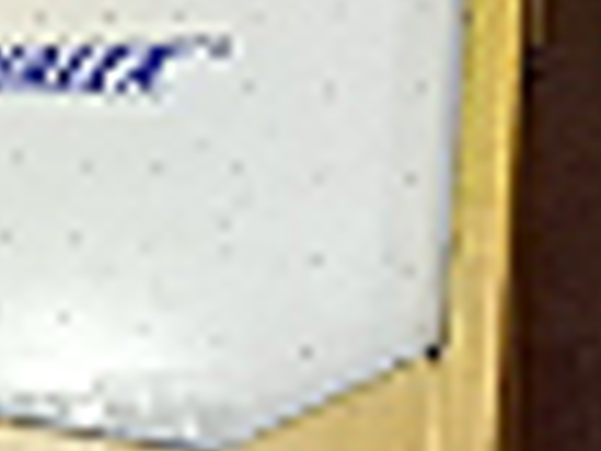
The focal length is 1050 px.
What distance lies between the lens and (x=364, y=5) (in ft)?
1.054

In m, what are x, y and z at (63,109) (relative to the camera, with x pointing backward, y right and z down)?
(-0.341, -0.079, -0.038)

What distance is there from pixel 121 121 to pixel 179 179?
1.15 inches

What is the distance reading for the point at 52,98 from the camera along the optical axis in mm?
343

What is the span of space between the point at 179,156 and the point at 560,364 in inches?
29.95

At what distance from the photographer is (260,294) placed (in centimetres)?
31.1

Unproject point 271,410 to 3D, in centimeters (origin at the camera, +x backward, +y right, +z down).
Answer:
(-30.4, -0.9, 5.2)

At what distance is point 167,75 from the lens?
334 mm

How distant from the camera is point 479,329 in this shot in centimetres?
28.2

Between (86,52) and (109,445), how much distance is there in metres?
0.129

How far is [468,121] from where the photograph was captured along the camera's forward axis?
0.292m

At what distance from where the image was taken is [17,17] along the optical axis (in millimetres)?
354

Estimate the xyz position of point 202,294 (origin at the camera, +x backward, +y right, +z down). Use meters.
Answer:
(-0.316, -0.030, 0.021)

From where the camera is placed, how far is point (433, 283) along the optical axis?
301mm

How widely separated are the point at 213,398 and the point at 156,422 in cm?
1.9

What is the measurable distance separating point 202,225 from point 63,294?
51 millimetres

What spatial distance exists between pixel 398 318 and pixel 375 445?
0.116ft

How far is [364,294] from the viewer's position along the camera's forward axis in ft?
0.996
